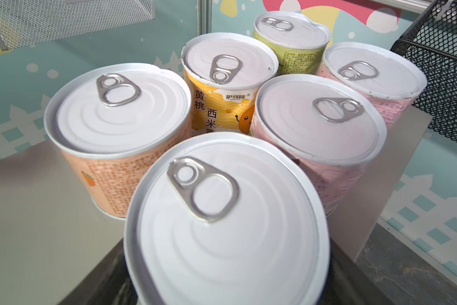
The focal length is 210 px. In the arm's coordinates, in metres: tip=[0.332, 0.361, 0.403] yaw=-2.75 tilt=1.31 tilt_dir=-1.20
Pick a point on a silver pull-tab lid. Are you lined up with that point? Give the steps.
Silver pull-tab lid: at (185, 184)
Where the gripper would land if lowered vertically: (223, 244)
Gap right in the image ≈ -0.018 m
Gap up in the image ≈ 0.014 m
Image right, in the arm's axes = (cos(yaw), sin(yaw)) = (cos(-2.75), sin(-2.75)) = (-0.924, -0.382)
Image up, in the arm's axes = (-sin(yaw), cos(yaw)) = (0.382, -0.924)
Move = gap right × image right + gap up × image up = -0.018 × (-0.924, -0.382) + 0.014 × (0.382, -0.924) = (0.022, -0.006) m
Target = tip + move = (0.332, 0.361) + (0.022, -0.006) = (0.354, 0.355) m
Distance to move = √(0.022² + (-0.006)²) = 0.023 m
Lined up (within 0.02 m)? 0.023 ≥ 0.02, so no
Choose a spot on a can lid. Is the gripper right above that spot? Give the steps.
Can lid: at (379, 72)
Where the gripper would land if lowered vertically: (223, 244)
Gap right in the image ≈ 0.119 m
Gap up in the image ≈ 0.109 m
Image right, in the arm's axes = (cos(yaw), sin(yaw)) = (cos(-2.75), sin(-2.75)) = (-0.924, -0.382)
Image up, in the arm's axes = (-sin(yaw), cos(yaw)) = (0.382, -0.924)
Move = gap right × image right + gap up × image up = 0.119 × (-0.924, -0.382) + 0.109 × (0.382, -0.924) = (-0.068, -0.146) m
Target = tip + move = (0.332, 0.361) + (-0.068, -0.146) = (0.264, 0.215) m
Distance to move = √((-0.068)² + (-0.146)²) = 0.161 m
Lined up (within 0.02 m)? 0.161 ≥ 0.02, so no
